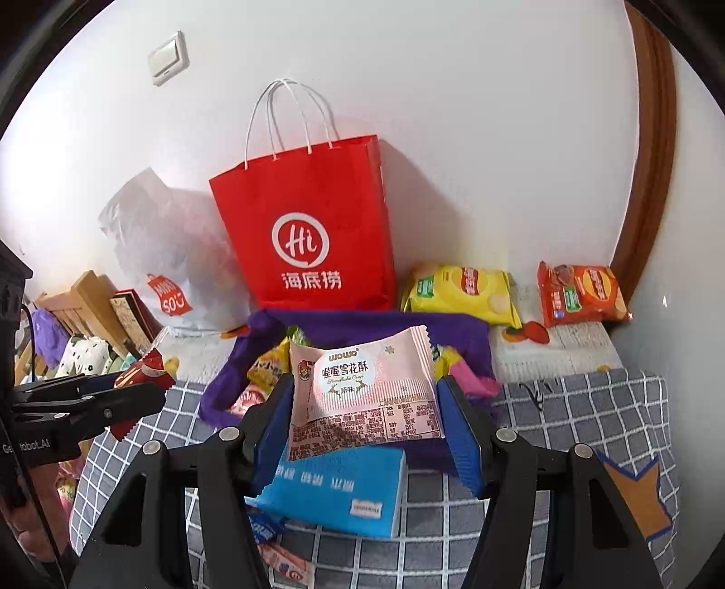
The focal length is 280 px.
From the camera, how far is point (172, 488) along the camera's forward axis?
0.05 m

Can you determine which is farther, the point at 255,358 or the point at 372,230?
the point at 255,358

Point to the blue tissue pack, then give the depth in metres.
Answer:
(335, 489), 0.206 metres

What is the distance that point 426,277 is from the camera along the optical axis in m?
0.44

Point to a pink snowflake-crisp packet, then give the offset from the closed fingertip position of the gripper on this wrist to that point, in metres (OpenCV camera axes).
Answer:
(362, 394), offset (-0.003, -0.003, -0.025)

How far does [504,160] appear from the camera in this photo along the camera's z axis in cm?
34.0

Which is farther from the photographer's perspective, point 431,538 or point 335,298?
point 335,298

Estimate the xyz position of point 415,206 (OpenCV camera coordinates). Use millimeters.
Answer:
(74, -160, 416)

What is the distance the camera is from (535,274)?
458mm

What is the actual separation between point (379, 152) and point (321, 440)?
0.37m

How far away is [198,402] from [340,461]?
26.2 cm

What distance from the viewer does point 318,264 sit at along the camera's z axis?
1.268 ft

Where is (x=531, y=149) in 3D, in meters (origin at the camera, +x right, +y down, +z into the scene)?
(0.244, -0.239, 0.316)

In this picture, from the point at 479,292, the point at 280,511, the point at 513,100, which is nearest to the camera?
the point at 280,511

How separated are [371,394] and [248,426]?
48 millimetres

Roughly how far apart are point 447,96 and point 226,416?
0.51 meters

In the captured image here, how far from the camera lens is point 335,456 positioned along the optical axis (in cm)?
23.0

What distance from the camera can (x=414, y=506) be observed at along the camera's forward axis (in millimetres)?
230

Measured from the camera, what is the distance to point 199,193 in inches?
16.67
